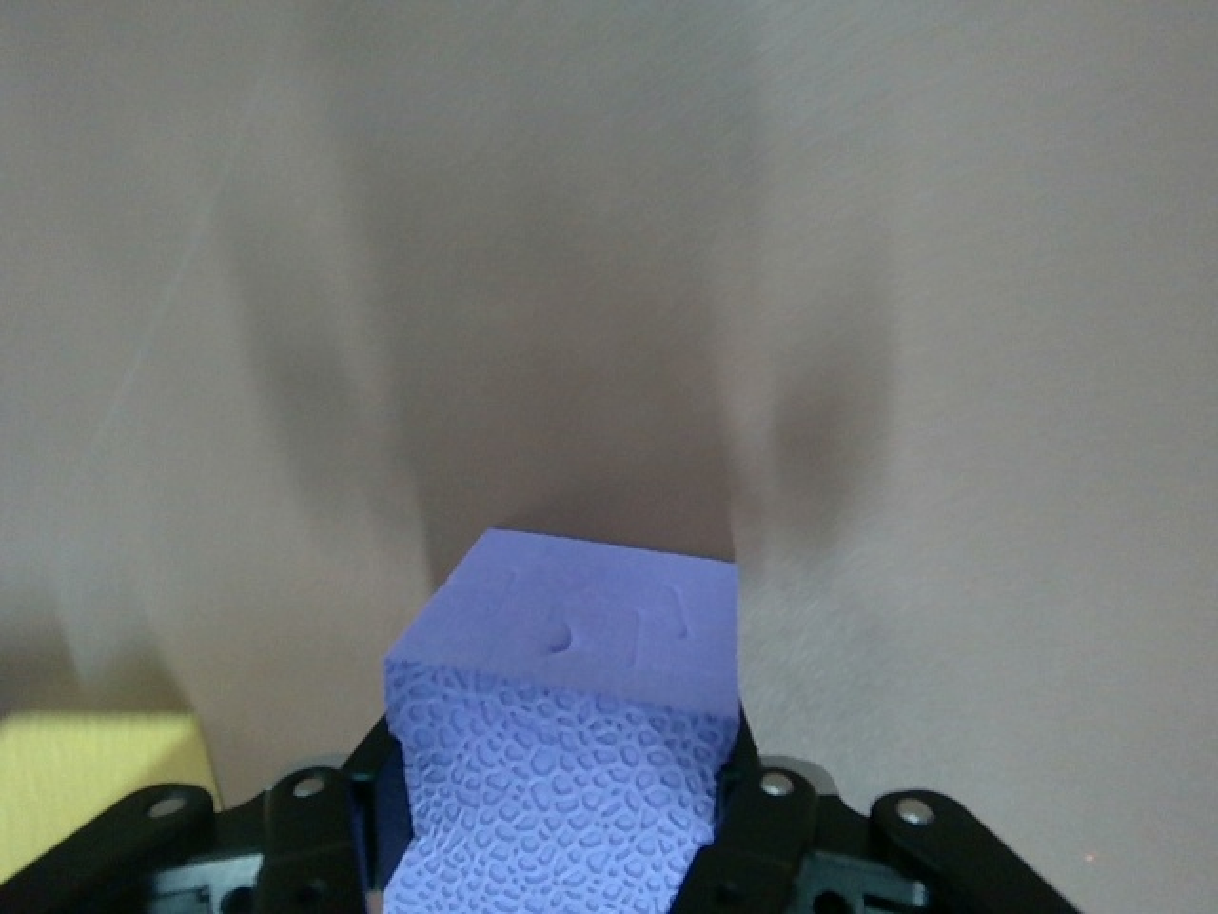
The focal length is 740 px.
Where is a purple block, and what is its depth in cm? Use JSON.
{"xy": [560, 686], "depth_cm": 12.2}
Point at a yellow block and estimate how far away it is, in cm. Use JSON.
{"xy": [69, 766], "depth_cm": 19.0}
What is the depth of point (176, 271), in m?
0.171
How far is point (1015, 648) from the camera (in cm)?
17.1
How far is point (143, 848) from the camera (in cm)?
9.7
